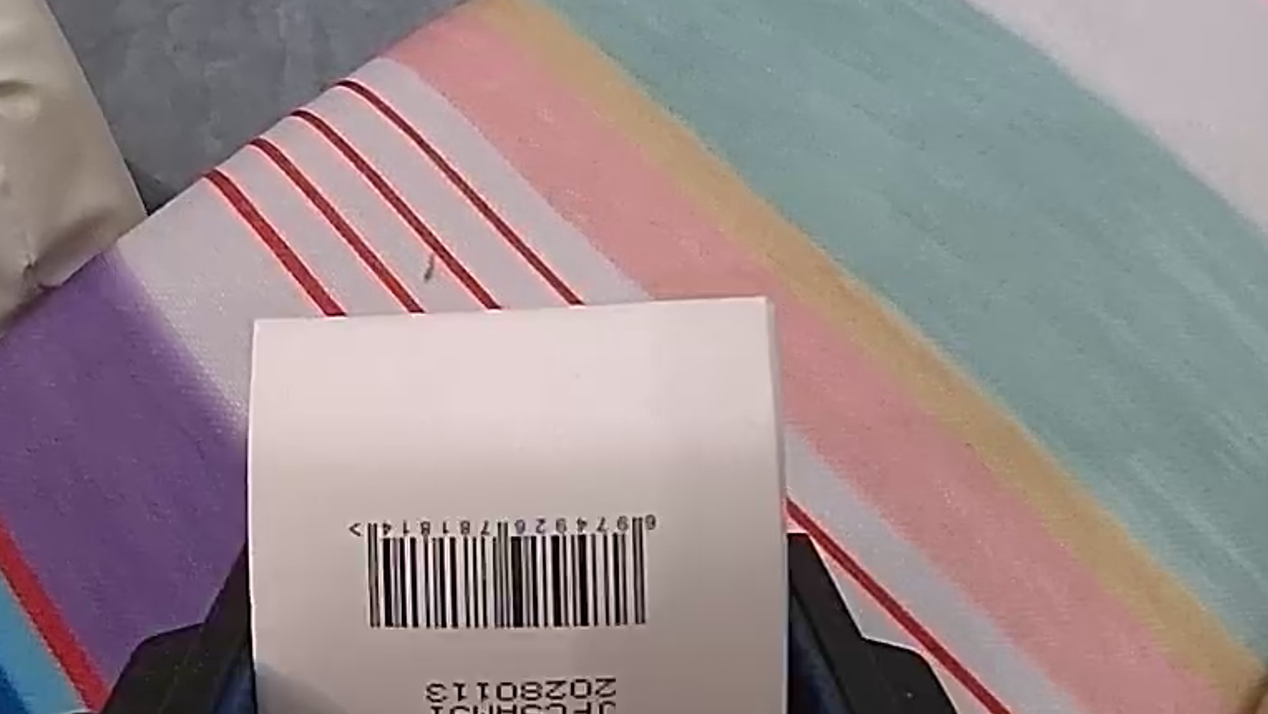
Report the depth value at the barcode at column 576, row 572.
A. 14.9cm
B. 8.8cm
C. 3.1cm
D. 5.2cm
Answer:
B
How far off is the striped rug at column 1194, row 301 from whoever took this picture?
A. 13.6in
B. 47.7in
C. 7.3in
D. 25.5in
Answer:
C
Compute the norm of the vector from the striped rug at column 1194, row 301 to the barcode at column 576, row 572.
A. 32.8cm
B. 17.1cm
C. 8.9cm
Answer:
B
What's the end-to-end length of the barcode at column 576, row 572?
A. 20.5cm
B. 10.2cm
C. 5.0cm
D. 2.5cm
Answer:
D
